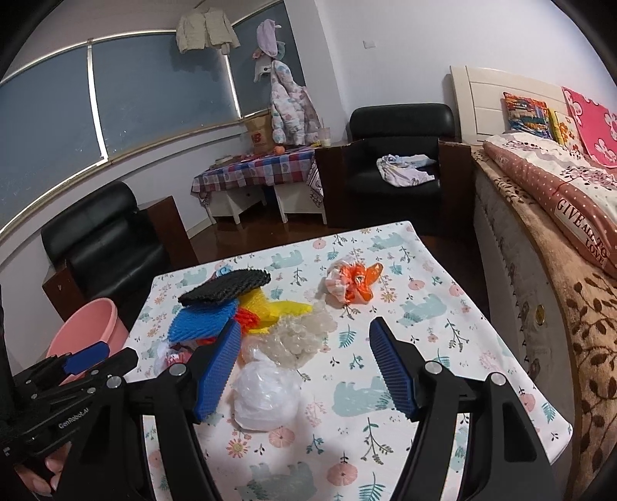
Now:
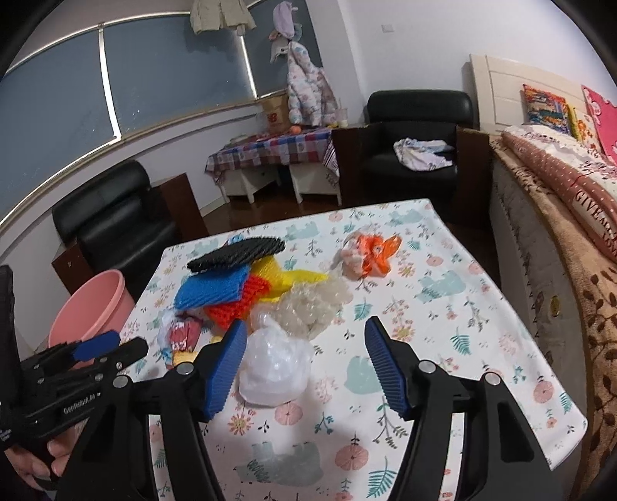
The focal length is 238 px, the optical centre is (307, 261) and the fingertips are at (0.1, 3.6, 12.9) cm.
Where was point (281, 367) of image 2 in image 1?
[272, 397]
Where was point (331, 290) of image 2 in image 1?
[316, 320]
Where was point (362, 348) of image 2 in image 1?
[347, 374]
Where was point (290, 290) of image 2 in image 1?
[277, 322]
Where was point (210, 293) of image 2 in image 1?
[202, 327]
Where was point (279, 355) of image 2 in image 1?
[270, 387]
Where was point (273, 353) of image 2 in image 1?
[264, 385]
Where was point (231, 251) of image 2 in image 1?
[219, 286]
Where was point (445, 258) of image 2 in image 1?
[426, 281]
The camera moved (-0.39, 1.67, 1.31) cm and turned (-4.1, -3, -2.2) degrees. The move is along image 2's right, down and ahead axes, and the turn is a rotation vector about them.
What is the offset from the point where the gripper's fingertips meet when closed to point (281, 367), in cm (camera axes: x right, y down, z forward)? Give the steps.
In image 1: (272, 397)
Lens distortion: too large to triangulate
Estimated depth ≈ 14.9 cm
Right of the camera ≈ -1.7 cm
Down from the camera ≈ 7.2 cm
Offset = (right, down, depth) - fingertips = (-1.7, 7.2, 14.9) - (0.1, 3.6, 12.9) = (-1.8, 3.6, 2.0) cm
Would closing now pinch that exact spot? no
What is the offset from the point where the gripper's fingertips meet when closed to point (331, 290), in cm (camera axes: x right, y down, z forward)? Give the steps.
In image 1: (316, 320)
Lens distortion: too large to triangulate
Estimated depth ≈ 21.5 cm
Right of the camera = (x - centre x) · depth / focal length = (331 - 307) · 21.5 / 238 = 2.2 cm
Down from the camera = (y - centre y) · depth / focal length = (290 - 261) · 21.5 / 238 = 2.6 cm
Offset = (right, down, depth) - fingertips = (2.2, 2.6, 21.5) - (0.1, 3.6, 12.9) = (2.1, -1.0, 8.6) cm
Would closing now pinch that exact spot? no
